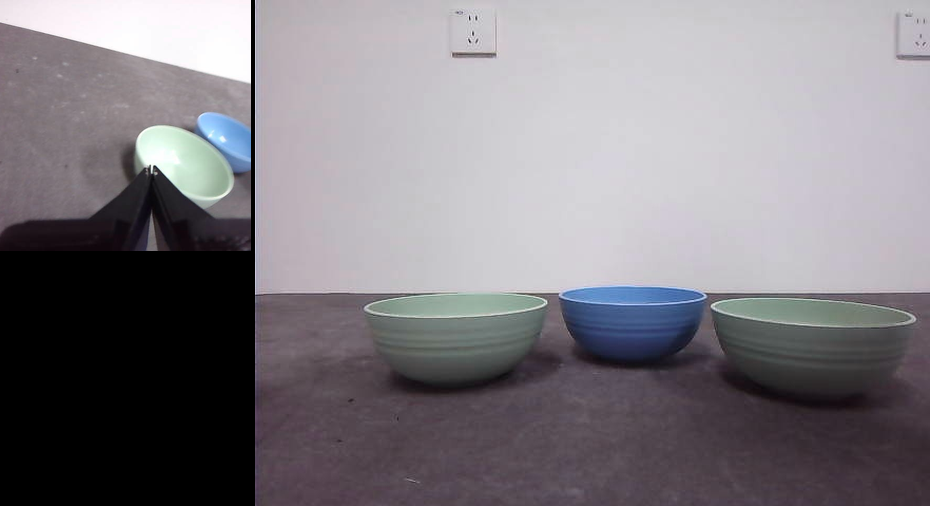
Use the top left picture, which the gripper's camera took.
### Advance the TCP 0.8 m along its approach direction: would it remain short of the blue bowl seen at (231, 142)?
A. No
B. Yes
A. No

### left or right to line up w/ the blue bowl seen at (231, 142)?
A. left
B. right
B. right

